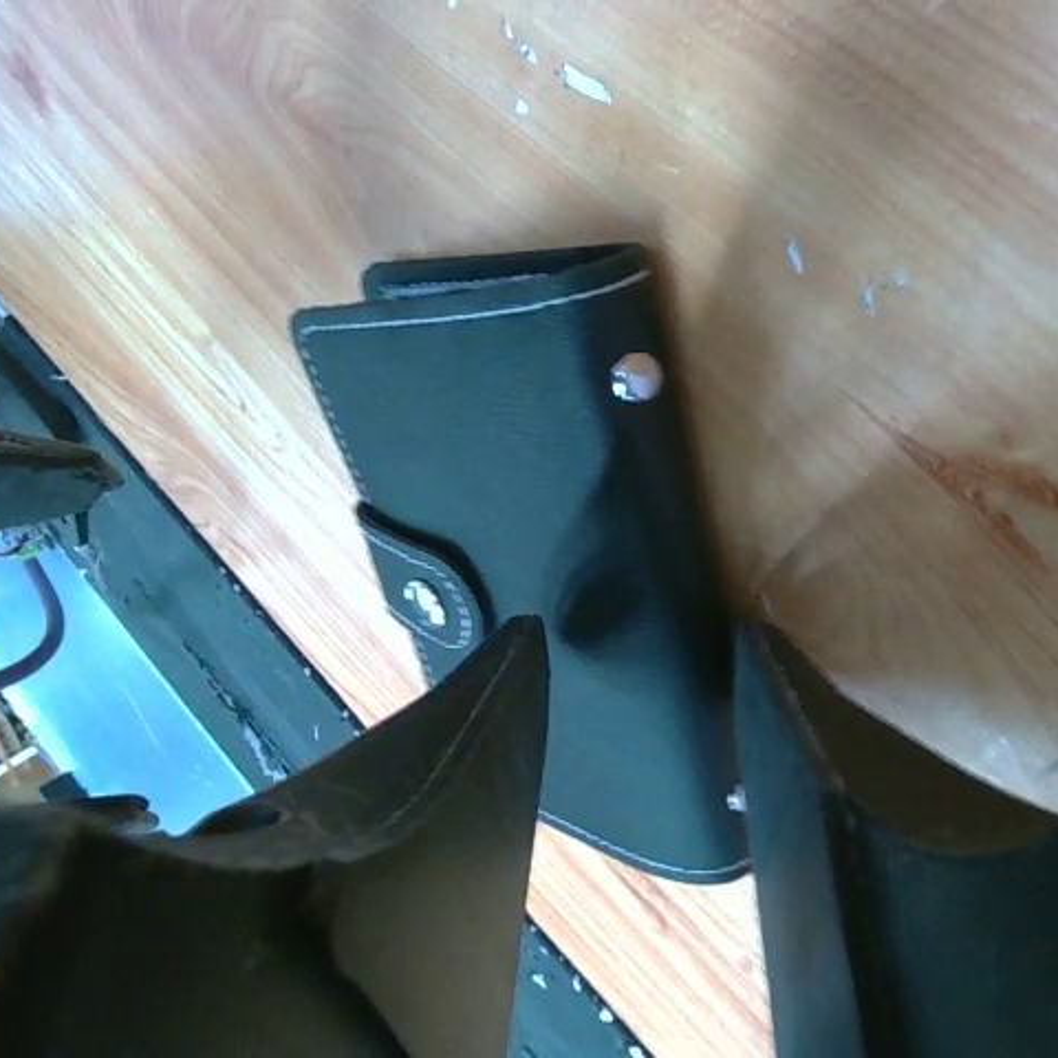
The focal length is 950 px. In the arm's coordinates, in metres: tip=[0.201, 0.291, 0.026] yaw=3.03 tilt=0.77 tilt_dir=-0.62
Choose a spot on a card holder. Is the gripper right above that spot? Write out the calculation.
Card holder: pixel (490, 375)
Spot straight below the gripper: (609, 637)
Error right in the picture: about -0.015 m
Error up in the picture: about 0.042 m
Picture right, in the arm's axes = (cos(yaw), sin(yaw)) = (cos(3.03), sin(3.03)) = (-0.994, 0.111)
Picture up, in the arm's axes = (-sin(yaw), cos(yaw)) = (-0.111, -0.994)
Move = error right * picture right + error up * picture up = -0.015 * (-0.994, 0.111) + 0.042 * (-0.111, -0.994) = (0.010, -0.043) m
Goal = tip + move = (0.201, 0.291) + (0.010, -0.043) = (0.211, 0.248) m
Length of the move = sqrt(0.010^2 + (-0.043)^2) = 0.044 m
Lined up (within 0.02 m)? 0.044 >= 0.02, so no
